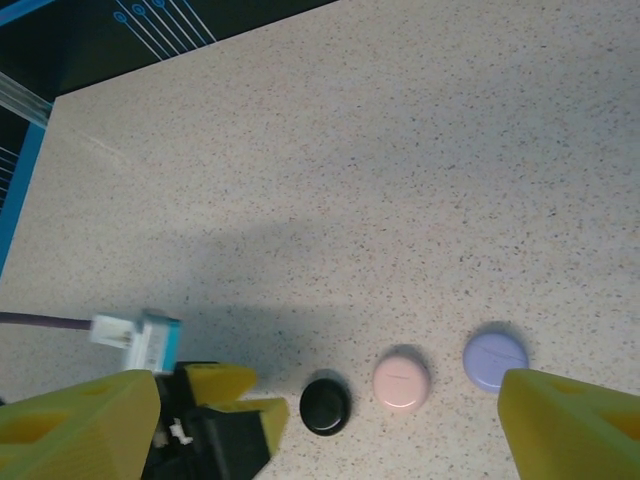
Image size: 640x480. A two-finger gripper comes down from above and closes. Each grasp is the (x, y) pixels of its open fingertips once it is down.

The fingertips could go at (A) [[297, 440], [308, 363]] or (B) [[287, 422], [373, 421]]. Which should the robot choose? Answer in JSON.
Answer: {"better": "B", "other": "slips"}

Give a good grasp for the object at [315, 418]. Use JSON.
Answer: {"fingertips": [[323, 367], [333, 448]]}

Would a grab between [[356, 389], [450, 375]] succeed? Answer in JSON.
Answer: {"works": true}

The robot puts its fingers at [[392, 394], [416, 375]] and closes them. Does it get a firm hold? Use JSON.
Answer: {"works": false, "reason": "too_narrow"}

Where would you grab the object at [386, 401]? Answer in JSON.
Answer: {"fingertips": [[399, 343], [404, 425]]}

